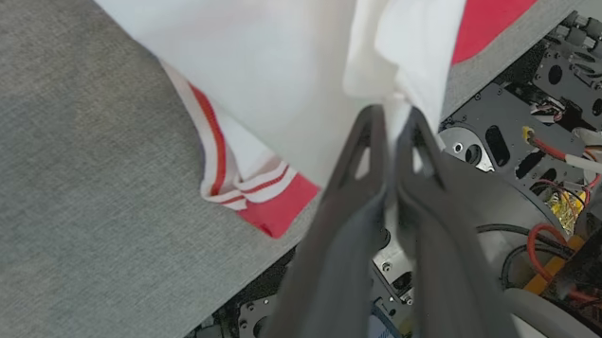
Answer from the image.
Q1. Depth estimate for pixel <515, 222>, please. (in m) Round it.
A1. Around 0.39 m.

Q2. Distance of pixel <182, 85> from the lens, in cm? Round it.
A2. Around 17 cm.

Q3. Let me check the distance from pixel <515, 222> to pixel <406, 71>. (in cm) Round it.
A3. Around 32 cm.

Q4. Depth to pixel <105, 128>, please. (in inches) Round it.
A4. Around 7 in.

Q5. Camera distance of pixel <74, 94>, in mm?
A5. Around 169 mm.

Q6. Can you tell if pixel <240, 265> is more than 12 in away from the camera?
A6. No.

